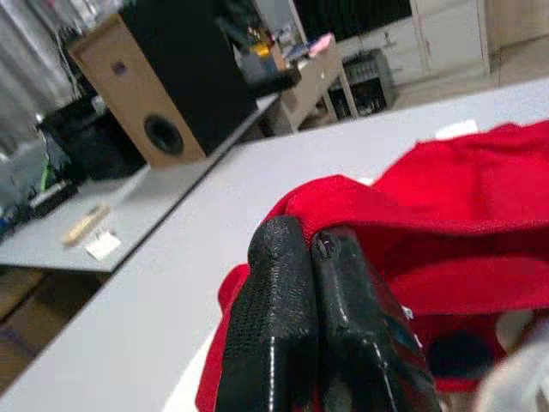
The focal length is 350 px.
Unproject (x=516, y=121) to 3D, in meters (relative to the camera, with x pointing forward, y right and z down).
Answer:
(0.431, 0.292, -0.109)

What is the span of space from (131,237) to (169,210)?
8.5 cm

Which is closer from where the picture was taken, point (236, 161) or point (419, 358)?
point (419, 358)

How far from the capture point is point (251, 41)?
1065 mm

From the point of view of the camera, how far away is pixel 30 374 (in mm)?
454

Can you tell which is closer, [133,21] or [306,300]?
[306,300]

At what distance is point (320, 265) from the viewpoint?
7.0cm

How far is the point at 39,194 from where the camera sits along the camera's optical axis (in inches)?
44.28

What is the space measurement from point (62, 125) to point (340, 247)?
1198 millimetres

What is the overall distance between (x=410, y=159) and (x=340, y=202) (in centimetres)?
28.5

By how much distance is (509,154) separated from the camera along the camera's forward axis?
286 millimetres

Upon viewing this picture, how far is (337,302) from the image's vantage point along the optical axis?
6.1 cm

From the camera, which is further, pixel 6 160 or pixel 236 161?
pixel 6 160

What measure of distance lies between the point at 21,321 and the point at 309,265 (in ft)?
4.203

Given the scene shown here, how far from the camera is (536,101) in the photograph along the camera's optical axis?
44.9 centimetres

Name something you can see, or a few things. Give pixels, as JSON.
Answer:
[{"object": "red shirt", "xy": [446, 223]}]

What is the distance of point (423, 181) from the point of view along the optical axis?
0.322m

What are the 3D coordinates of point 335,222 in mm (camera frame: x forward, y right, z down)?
(83, 13, 3)
